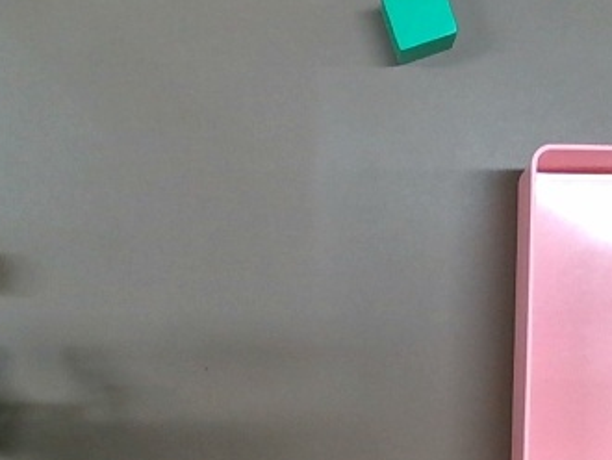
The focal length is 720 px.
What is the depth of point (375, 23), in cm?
61.6
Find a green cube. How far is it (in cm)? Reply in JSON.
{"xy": [416, 8], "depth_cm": 57.1}
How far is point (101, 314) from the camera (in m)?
0.642
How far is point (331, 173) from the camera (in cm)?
63.0
